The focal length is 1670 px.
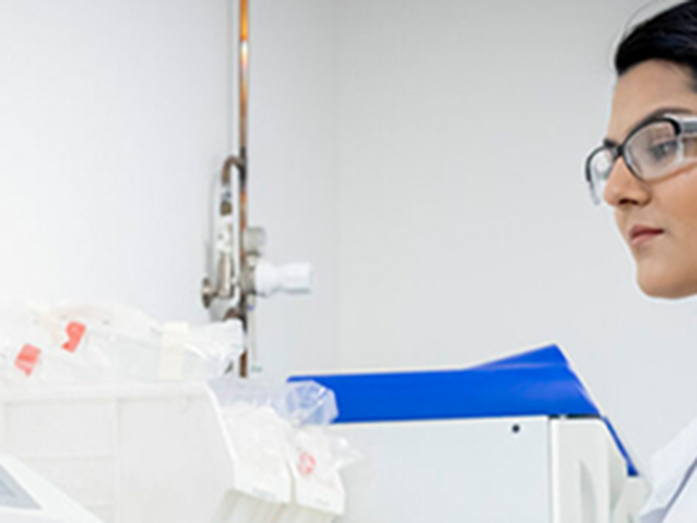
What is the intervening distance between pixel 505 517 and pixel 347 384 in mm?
216

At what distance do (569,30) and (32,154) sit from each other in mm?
1590

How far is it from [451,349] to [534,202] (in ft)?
1.09

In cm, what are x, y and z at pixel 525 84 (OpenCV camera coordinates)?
(35, -35, 327)

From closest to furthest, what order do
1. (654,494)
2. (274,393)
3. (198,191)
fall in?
(654,494)
(274,393)
(198,191)

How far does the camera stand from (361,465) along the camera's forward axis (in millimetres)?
1726

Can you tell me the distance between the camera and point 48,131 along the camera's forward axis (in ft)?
6.49

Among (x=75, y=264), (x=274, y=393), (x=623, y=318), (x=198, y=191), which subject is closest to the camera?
(x=274, y=393)

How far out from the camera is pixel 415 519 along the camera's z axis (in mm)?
1714

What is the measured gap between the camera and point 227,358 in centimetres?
164

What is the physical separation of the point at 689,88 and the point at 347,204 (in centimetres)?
216

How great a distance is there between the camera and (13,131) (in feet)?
6.19

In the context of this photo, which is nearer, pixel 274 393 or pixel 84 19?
pixel 274 393

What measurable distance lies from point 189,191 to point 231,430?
1.07m

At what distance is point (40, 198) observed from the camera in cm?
195

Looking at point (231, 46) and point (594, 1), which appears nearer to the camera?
point (231, 46)

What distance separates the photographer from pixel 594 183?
1382 millimetres

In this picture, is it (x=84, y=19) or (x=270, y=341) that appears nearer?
(x=84, y=19)

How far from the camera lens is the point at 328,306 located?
3.24m

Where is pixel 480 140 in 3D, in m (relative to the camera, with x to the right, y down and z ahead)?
(0.26, -0.24, 3.28)

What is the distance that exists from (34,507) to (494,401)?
2.42 ft

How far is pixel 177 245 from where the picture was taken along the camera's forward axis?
243 centimetres

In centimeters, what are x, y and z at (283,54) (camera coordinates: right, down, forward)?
(-12, -37, 298)
